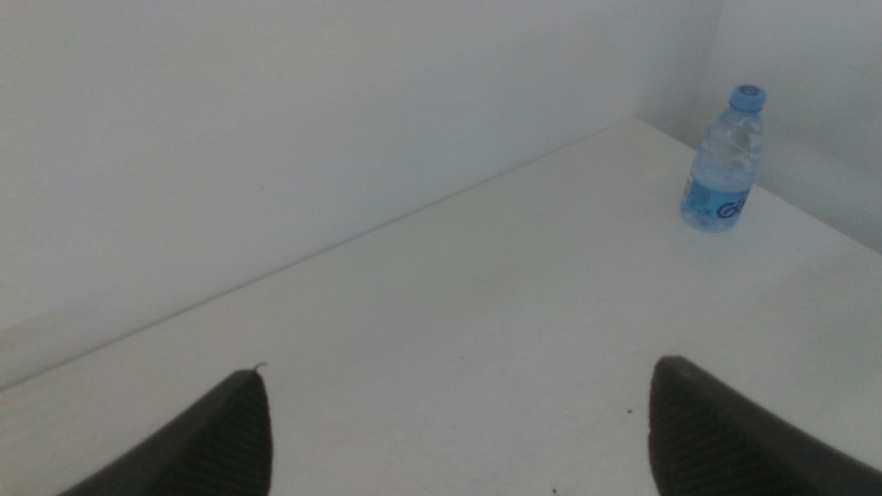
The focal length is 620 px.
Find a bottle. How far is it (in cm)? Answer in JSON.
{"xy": [724, 171], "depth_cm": 65.4}
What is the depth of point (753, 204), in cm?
72.8
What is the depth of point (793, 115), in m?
0.845
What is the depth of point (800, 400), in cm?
53.7
